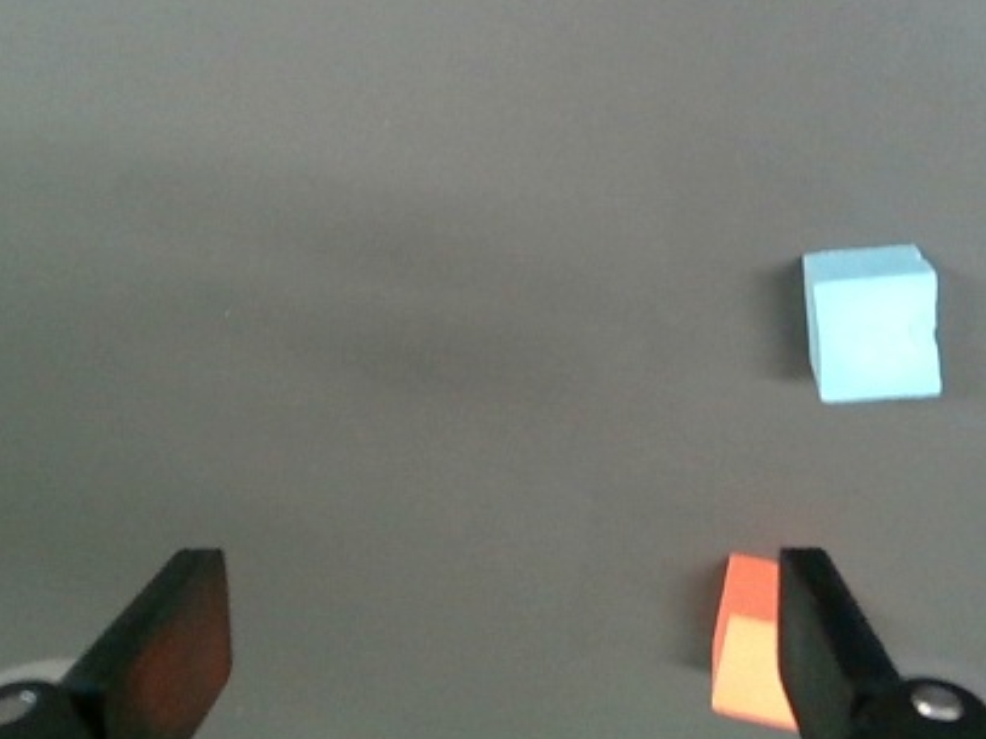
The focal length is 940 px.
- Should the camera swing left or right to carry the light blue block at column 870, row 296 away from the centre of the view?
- left
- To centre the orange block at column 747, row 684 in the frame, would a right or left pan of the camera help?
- right
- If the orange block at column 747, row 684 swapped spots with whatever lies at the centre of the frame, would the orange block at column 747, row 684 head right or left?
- left
